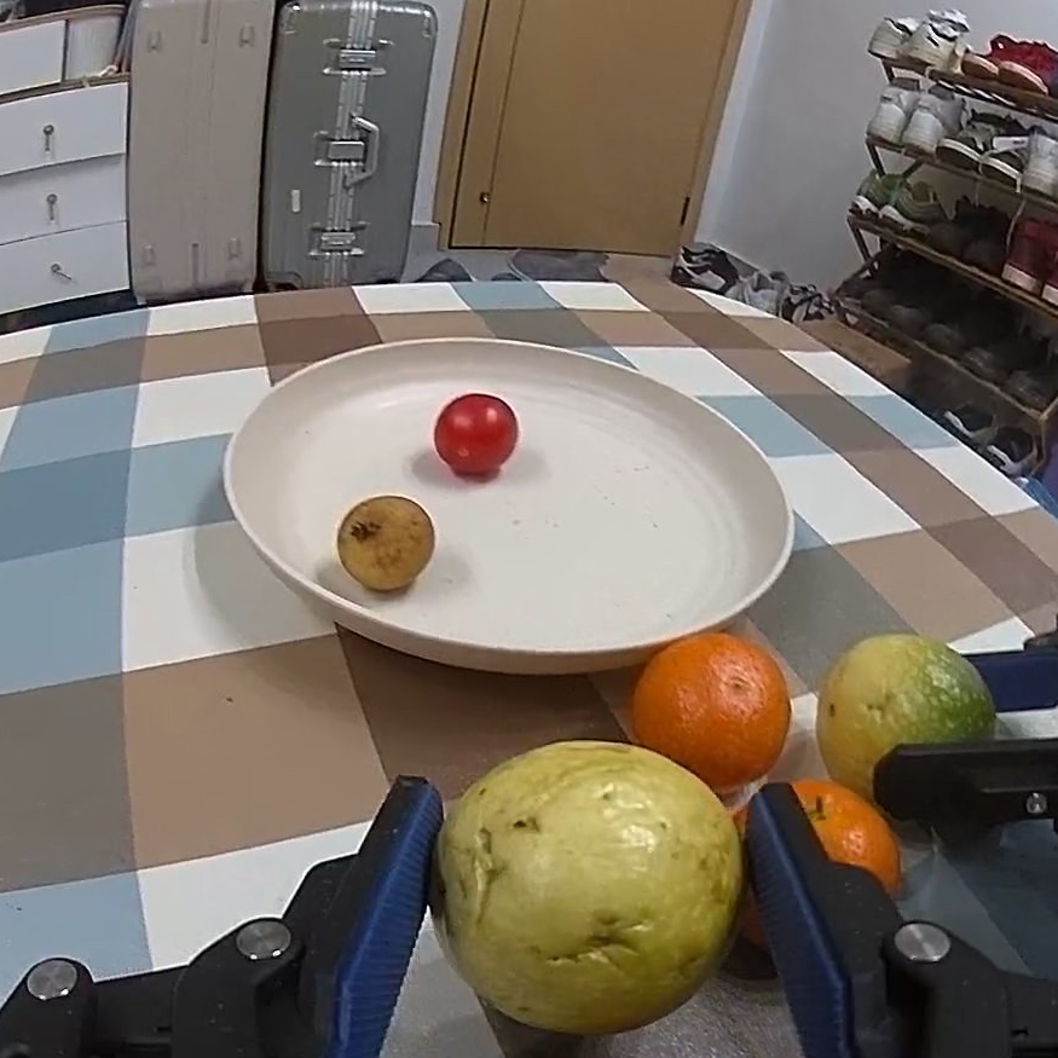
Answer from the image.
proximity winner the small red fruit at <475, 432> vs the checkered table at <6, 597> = the checkered table
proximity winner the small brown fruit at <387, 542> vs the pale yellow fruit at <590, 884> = the pale yellow fruit
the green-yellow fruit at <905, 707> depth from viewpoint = 7.7 in
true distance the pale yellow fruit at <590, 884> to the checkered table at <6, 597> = 10.2 in
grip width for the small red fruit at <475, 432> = 1.5 in
